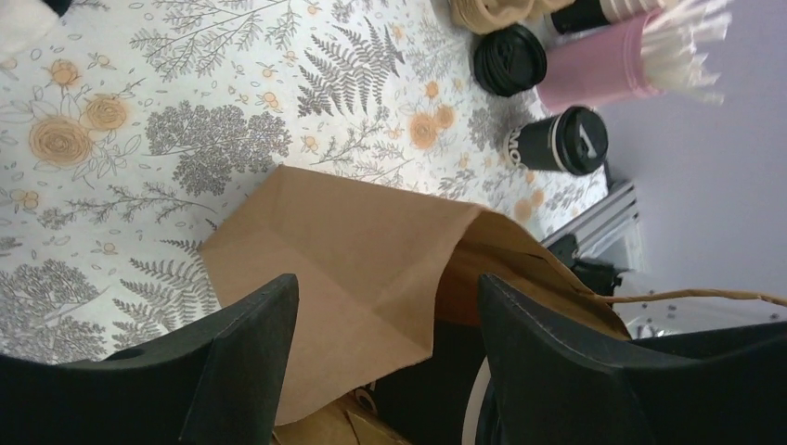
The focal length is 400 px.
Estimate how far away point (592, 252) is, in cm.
73.1
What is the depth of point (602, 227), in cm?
74.5
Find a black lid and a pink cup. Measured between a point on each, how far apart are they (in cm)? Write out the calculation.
Black lid: at (583, 139), depth ≈ 50.0 cm
Pink cup: at (594, 78), depth ≈ 54.9 cm
Offset in the image plane ≈ 10.4 cm
Depth offset = 54.9 - 50.0 = 4.9 cm
Straight-line distance = √(offset in the image plane² + depth offset²) = √(10.4² + 4.9²) = 11.5 cm
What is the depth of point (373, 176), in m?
0.479
